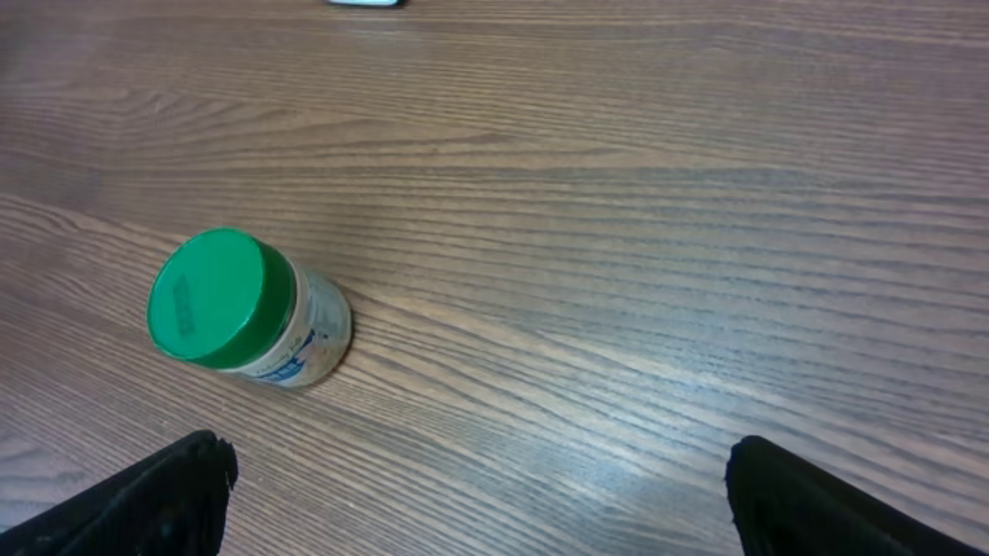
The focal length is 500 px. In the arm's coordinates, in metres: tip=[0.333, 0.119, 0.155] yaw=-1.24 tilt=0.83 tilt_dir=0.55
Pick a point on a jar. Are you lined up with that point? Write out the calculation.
Jar: at (249, 315)
Going straight down, the gripper lands at: (571, 468)
Error right in the image ≈ -0.131 m
Error up in the image ≈ 0.062 m
Image right, in the arm's axes = (cos(yaw), sin(yaw)) = (cos(-1.24), sin(-1.24)) = (0.325, -0.946)
Image up, in the arm's axes = (-sin(yaw), cos(yaw)) = (0.946, 0.325)
Move = error right · image right + error up · image up = -0.131 · (0.325, -0.946) + 0.062 · (0.946, 0.325) = (0.016, 0.144) m
New position = tip + move = (0.333, 0.119) + (0.016, 0.144) = (0.349, 0.263) m
Length of the move = √(0.016² + 0.144²) = 0.145 m
Lined up (within 0.02 m)? 0.145 ≥ 0.02, so no
